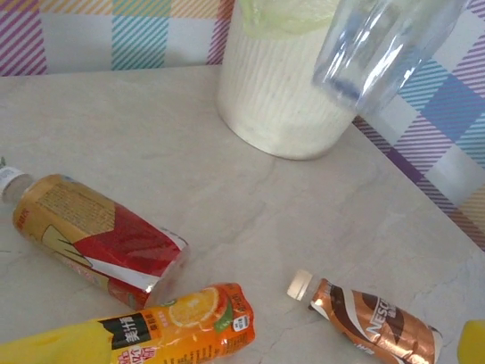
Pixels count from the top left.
Would pulling the red-label bottle located at (99, 238) to the left bring it closer to the centre of the photo?
(a) no
(b) yes
(a)
In image coordinates where x increases rightward, what sign, negative or positive, does the horizontal displacement from the orange-label bottle located at (174, 335) to the red-label bottle located at (99, 238) have?
(a) positive
(b) negative
(b)
If the image were flipped left-to-right, on which side of the brown bottle located at (374, 327) would the orange-label bottle located at (174, 335) be, right or left?
(a) left
(b) right
(b)
